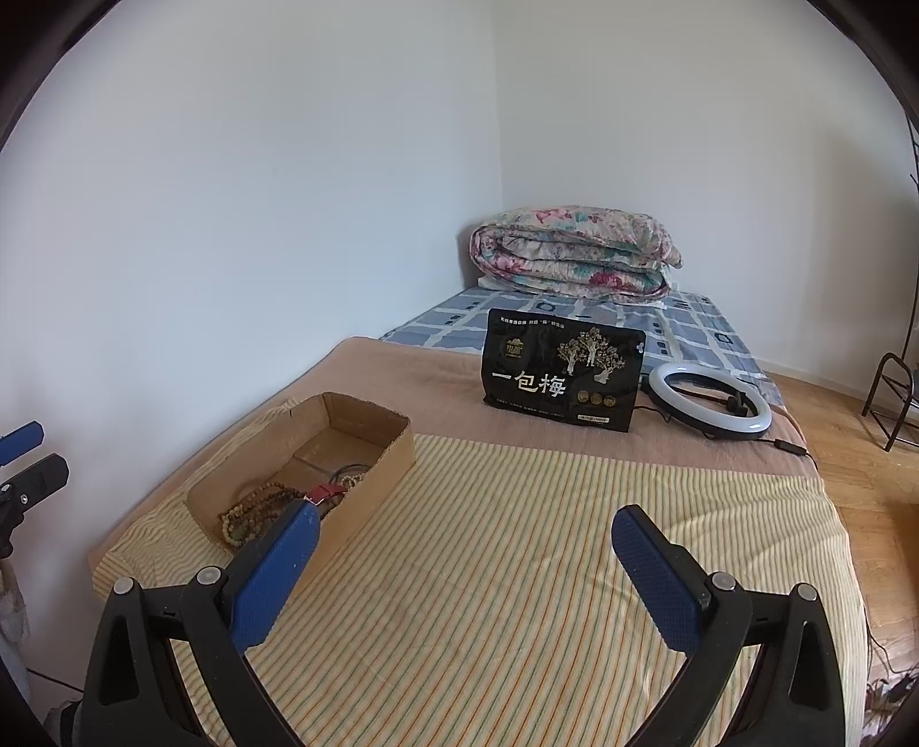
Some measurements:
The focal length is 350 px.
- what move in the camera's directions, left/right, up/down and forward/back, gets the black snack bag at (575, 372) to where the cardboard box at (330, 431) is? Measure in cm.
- left: 35.6 centimetres / down: 8.7 centimetres / forward: 0.8 centimetres
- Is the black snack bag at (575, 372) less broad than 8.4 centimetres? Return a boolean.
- false
